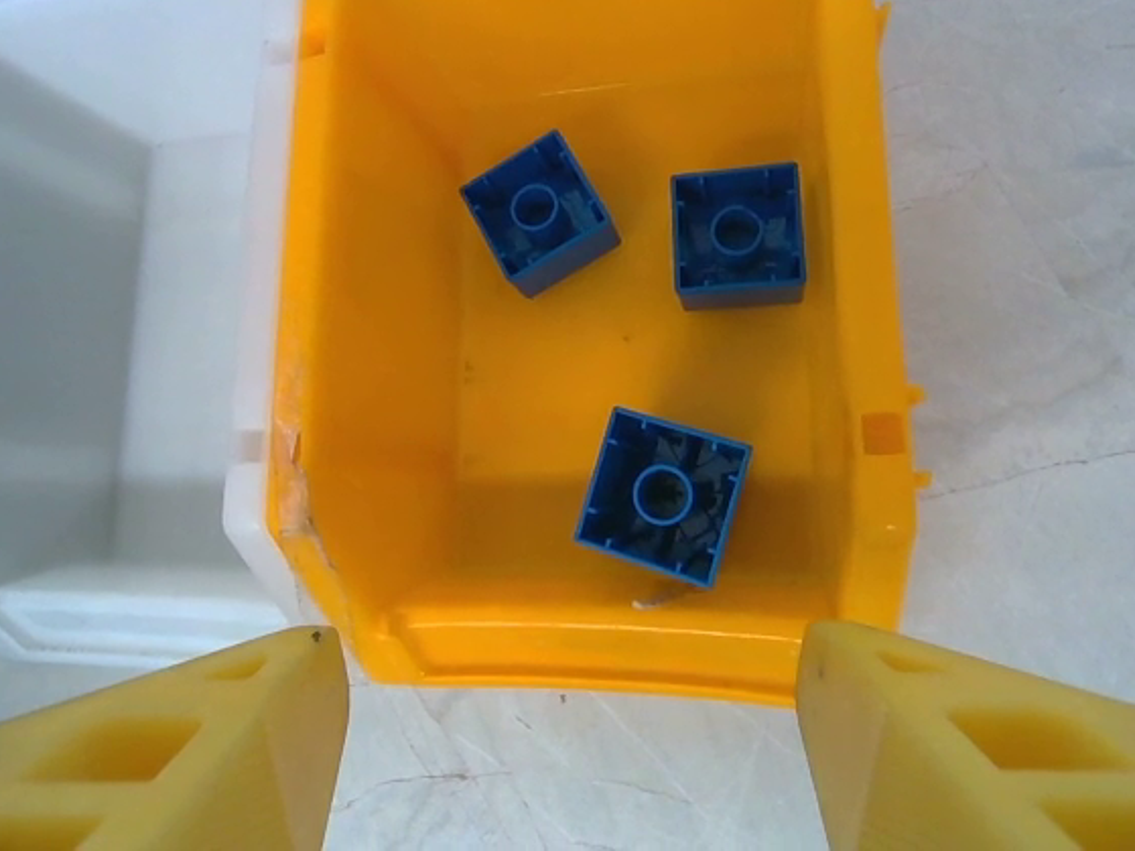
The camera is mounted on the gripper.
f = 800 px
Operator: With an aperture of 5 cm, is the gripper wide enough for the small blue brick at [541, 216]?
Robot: yep
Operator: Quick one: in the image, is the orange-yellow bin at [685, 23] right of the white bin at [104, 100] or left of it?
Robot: right
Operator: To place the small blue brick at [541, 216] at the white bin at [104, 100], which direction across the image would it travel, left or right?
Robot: left
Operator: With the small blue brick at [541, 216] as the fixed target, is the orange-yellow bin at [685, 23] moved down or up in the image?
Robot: down
